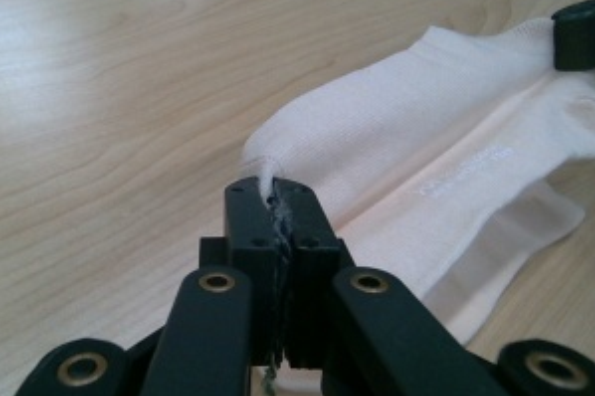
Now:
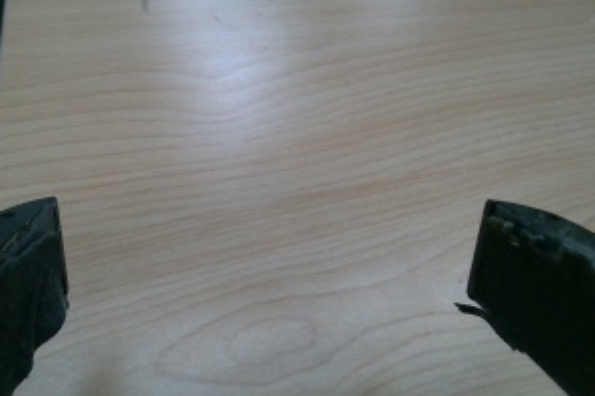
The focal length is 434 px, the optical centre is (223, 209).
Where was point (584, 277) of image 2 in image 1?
on the gripper
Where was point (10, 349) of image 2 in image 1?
on the gripper
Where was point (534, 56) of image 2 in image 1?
out of view
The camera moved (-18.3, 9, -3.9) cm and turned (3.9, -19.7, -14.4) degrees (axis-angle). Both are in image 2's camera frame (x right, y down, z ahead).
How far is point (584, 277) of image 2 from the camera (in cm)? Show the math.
In image 1: it moves with the camera, so can't triangulate
Estimated depth ≈ 6.6 cm
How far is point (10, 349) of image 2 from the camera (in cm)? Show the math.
In image 1: it moves with the camera, so can't triangulate
Estimated depth ≈ 7.0 cm
